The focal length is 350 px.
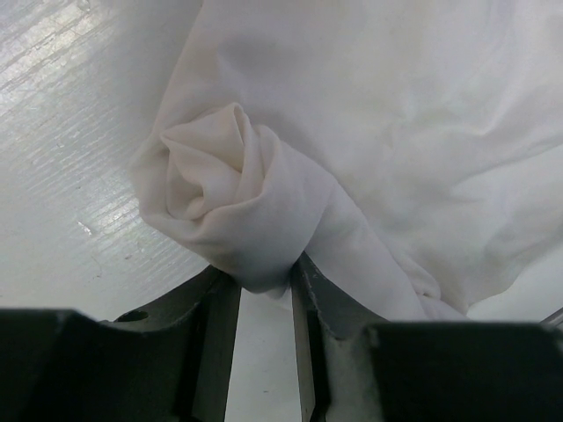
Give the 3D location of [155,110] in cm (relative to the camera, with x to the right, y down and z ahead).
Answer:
(-4.8, -4.0, 13.2)

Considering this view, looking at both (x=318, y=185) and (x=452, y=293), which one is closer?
(x=318, y=185)

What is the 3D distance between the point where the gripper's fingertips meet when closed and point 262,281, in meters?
0.013

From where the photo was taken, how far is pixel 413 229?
20.9cm

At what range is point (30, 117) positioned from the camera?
12.0 centimetres

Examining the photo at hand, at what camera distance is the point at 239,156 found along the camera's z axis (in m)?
0.132

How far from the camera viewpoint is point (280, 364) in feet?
0.786

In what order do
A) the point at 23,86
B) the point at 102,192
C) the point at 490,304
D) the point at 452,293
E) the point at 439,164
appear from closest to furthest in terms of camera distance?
the point at 23,86 → the point at 102,192 → the point at 439,164 → the point at 452,293 → the point at 490,304

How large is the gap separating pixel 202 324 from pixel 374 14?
13.4 cm

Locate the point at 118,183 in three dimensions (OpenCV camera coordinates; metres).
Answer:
(-0.067, -0.012, 0.142)

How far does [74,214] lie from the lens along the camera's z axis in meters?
0.142

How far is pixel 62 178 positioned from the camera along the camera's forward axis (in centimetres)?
13.4

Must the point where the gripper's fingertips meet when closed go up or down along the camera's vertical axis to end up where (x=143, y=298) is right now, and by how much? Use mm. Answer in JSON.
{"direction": "down", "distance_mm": 26}

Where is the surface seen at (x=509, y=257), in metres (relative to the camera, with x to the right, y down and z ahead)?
(0.163, 0.031, 0.242)

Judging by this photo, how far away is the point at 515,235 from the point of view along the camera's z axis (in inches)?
9.08

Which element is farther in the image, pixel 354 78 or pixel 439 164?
pixel 439 164

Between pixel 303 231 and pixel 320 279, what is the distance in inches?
1.57

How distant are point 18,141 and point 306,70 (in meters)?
0.112

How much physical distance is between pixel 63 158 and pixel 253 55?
8.3 centimetres

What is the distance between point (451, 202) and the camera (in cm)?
20.5

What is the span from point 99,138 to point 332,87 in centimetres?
9.7

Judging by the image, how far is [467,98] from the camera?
172mm

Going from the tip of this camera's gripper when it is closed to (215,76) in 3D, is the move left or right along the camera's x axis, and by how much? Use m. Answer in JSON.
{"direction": "left", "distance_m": 0.018}

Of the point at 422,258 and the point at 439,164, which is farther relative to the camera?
the point at 422,258

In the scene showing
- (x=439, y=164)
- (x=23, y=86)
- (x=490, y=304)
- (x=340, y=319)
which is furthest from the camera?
(x=490, y=304)

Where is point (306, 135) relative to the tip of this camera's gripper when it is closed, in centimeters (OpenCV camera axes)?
(1.8, -5.3, 0.6)

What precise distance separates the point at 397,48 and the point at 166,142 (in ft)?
0.347
